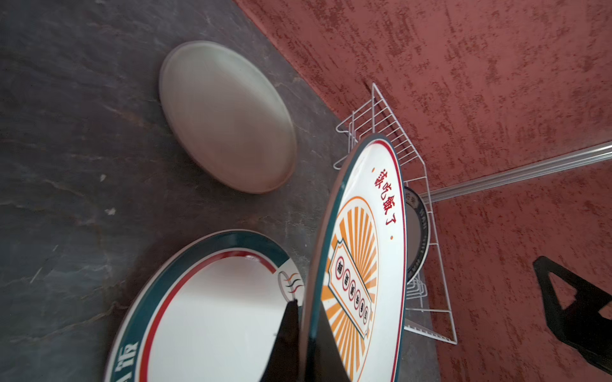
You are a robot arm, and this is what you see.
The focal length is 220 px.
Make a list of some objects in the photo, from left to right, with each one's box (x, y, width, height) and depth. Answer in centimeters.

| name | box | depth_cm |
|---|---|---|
| plain beige plate | [159, 41, 138, 153] | 30.0 |
| plate with black rim | [404, 186, 26, 97] | 33.9 |

